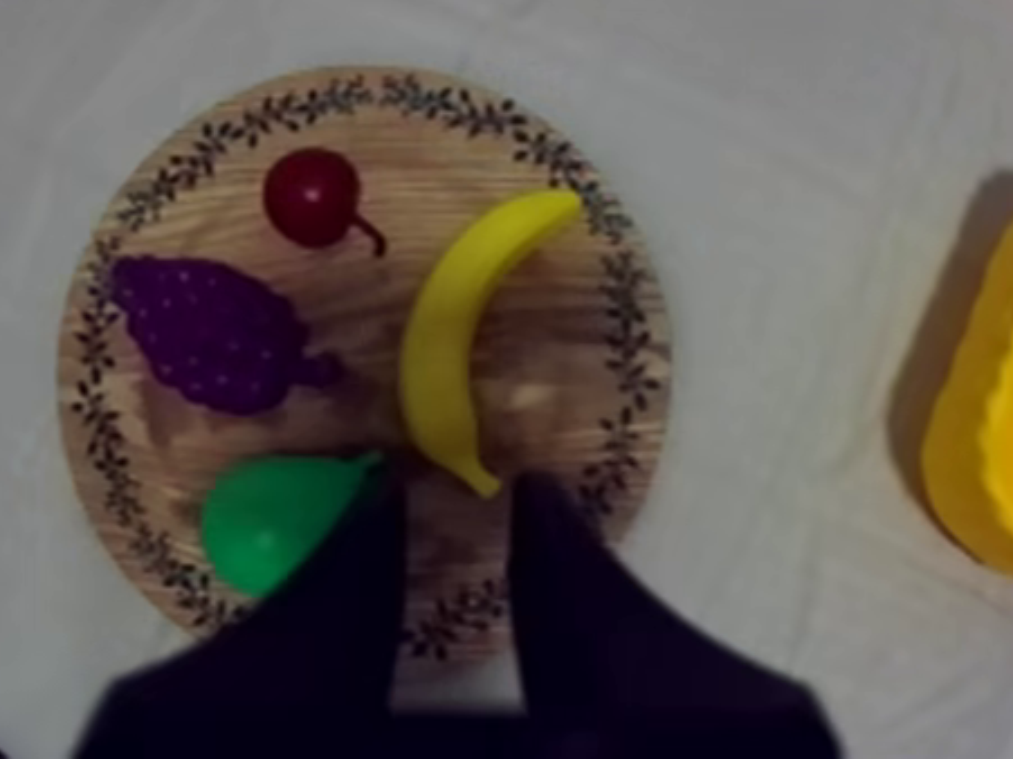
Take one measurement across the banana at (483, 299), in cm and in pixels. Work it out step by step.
Actual size ≈ 12.5 cm
Edge pixels: (435, 461), (515, 197)
Apparent size = √((515 − 435)² + (461 − 197)²) = 276 px
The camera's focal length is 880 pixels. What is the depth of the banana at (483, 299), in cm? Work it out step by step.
Depth = focal length × actual size ÷ apparent size = 880 × 12.5 ÷ 276 = 39.9 cm
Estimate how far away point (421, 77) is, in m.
0.430
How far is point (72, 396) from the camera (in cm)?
40.5
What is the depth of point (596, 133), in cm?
43.9
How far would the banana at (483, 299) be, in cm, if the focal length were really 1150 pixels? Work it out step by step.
Depth = focal length × actual size ÷ apparent size = 1150 × 12.5 ÷ 276 = 52.1 cm
